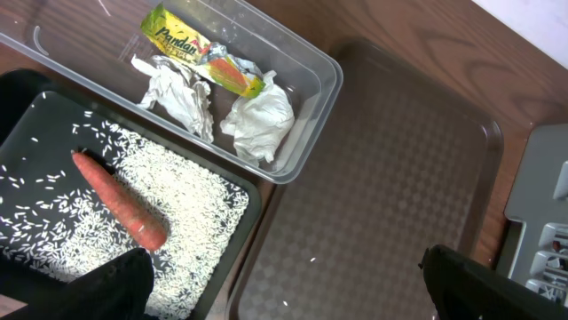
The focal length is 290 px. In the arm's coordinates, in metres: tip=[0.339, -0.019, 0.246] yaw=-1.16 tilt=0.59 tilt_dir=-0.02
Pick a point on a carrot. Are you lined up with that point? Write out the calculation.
Carrot: pixel (140, 223)
Spot straight below the gripper: (226, 203)
Gap right in the picture ≈ -0.089 m
Gap up in the picture ≈ -0.018 m
Picture right, in the arm's axes = (cos(yaw), sin(yaw)) = (cos(-1.16), sin(-1.16)) = (0.399, -0.917)
Picture up, in the arm's axes = (-sin(yaw), cos(yaw)) = (0.917, 0.399)
Move = gap right × picture right + gap up × picture up = -0.089 × (0.399, -0.917) + (-0.018) × (0.917, 0.399) = (-0.052, 0.074) m
New position = tip + move = (0.339, -0.019) + (-0.052, 0.074) = (0.287, 0.055) m
Distance to move = √((-0.052)² + 0.074²) = 0.090 m
Lined up (within 0.02 m)? 0.090 ≥ 0.02, so no
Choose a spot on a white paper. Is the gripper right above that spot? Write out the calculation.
White paper: pixel (178, 89)
Spot straight below the gripper: (226, 203)
Gap right in the picture ≈ -0.055 m
Gap up in the picture ≈ 0.120 m
Picture right, in the arm's axes = (cos(yaw), sin(yaw)) = (cos(-1.16), sin(-1.16)) = (0.399, -0.917)
Picture up, in the arm's axes = (-sin(yaw), cos(yaw)) = (0.917, 0.399)
Move = gap right × picture right + gap up × picture up = -0.055 × (0.399, -0.917) + 0.120 × (0.917, 0.399) = (0.088, 0.098) m
New position = tip + move = (0.339, -0.019) + (0.088, 0.098) = (0.427, 0.079) m
Distance to move = √(0.088² + 0.098²) = 0.132 m
Lined up (within 0.02 m)? 0.132 ≥ 0.02, so no
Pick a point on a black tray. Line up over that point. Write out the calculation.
Black tray: pixel (24, 85)
Spot straight below the gripper: (226, 203)
Gap right in the picture ≈ -0.196 m
Gap up in the picture ≈ 0.115 m
Picture right, in the arm's axes = (cos(yaw), sin(yaw)) = (cos(-1.16), sin(-1.16)) = (0.399, -0.917)
Picture up, in the arm's axes = (-sin(yaw), cos(yaw)) = (0.917, 0.399)
Move = gap right × picture right + gap up × picture up = -0.196 × (0.399, -0.917) + 0.115 × (0.917, 0.399) = (0.027, 0.226) m
New position = tip + move = (0.339, -0.019) + (0.027, 0.226) = (0.366, 0.207) m
Distance to move = √(0.027² + 0.226²) = 0.228 m
Lined up before the move (within 0.02 m)? 0.228 ≥ 0.02, so no
